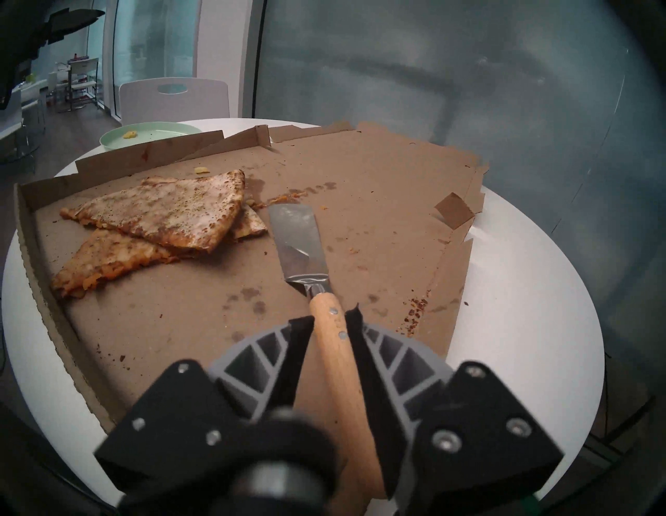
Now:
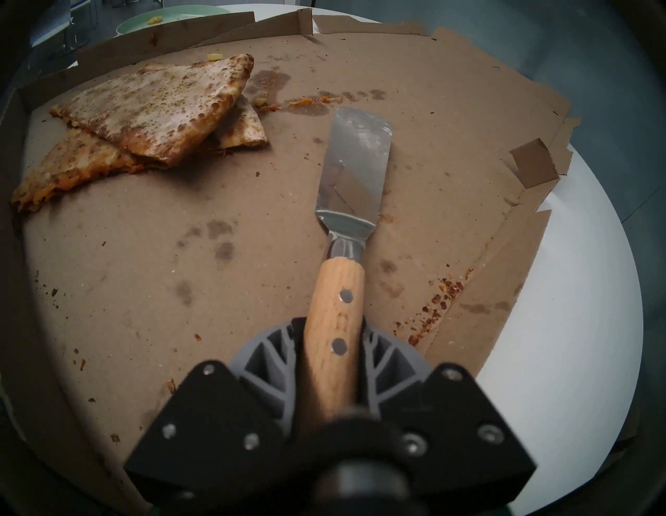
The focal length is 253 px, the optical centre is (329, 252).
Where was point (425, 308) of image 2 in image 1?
[406, 319]
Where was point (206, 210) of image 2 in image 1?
[237, 282]
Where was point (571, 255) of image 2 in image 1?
[502, 266]
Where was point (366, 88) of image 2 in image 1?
[320, 182]
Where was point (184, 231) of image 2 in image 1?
[225, 298]
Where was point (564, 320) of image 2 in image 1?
[510, 310]
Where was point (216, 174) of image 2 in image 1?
[235, 257]
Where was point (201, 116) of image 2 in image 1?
[224, 216]
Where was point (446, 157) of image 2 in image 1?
[390, 221]
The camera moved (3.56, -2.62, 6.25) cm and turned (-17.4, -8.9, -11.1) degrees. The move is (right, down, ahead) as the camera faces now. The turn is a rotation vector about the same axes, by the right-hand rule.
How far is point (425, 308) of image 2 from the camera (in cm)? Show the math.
Same point in image 1: (406, 319)
Lens distortion: small
With the camera's turn undone = (406, 319) rotated by (17.4, 8.9, 11.1) degrees = (440, 260)
Disparity in y = 260 - 308 = -48 px
Pixels from centre = 260 - 252 = 8 px
Depth = (focal length · move down - pixels from centre · move ahead) / disparity = (253 · (-2.62) - 8 · 6.25) / (-48) = (-662.86 - 50) / (-48) = -712.86 / (-48) = 14.9 cm
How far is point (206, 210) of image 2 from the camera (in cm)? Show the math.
Same point in image 1: (237, 282)
Lens distortion: small
With the camera's turn undone = (237, 282) rotated by (17.4, 8.9, 11.1) degrees = (282, 191)
Disparity in x = 282 - 206 = 76 px
Pixels from centre = 282 - 329 = -47 px
Depth = (focal length · move right - pixels from centre · move ahead) / disparity = (253 · 3.56 - (-47) · 6.25) / 76 = (900.68 - (-293.75)) / 76 = 1194.43 / 76 = 15.7 cm
